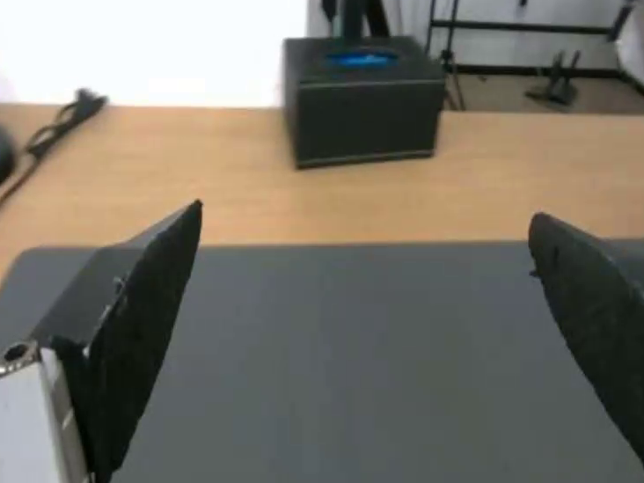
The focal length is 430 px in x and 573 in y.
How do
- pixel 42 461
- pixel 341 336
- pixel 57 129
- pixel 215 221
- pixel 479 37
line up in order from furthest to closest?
pixel 479 37, pixel 57 129, pixel 215 221, pixel 341 336, pixel 42 461

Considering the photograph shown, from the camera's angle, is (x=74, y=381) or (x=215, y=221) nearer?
(x=74, y=381)

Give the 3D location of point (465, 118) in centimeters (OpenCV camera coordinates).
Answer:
(23.4, -15.1, 69.4)

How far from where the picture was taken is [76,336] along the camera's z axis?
0.259 feet

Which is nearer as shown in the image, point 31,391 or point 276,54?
point 31,391

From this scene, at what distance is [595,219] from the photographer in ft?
1.730

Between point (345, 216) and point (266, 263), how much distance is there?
0.369ft

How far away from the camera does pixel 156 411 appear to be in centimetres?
34.2

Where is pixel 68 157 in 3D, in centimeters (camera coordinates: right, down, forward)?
(-33.8, -8.4, 57.2)

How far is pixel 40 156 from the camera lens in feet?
1.846

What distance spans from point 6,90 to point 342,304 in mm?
601

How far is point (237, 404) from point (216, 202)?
0.225 meters

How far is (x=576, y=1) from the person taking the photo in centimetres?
277.7

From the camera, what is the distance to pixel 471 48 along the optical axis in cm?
287.2

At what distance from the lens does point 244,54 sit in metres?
0.667

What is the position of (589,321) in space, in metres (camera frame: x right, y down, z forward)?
(0.065, 0.015, 0.104)

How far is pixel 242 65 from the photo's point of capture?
2.213 ft

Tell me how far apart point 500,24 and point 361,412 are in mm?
2887

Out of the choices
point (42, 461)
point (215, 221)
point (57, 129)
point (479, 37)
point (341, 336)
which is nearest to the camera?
point (42, 461)

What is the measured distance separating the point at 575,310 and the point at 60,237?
502 millimetres

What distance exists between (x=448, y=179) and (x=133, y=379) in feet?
1.741

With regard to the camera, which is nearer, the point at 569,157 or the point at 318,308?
the point at 318,308

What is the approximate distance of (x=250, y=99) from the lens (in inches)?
27.56
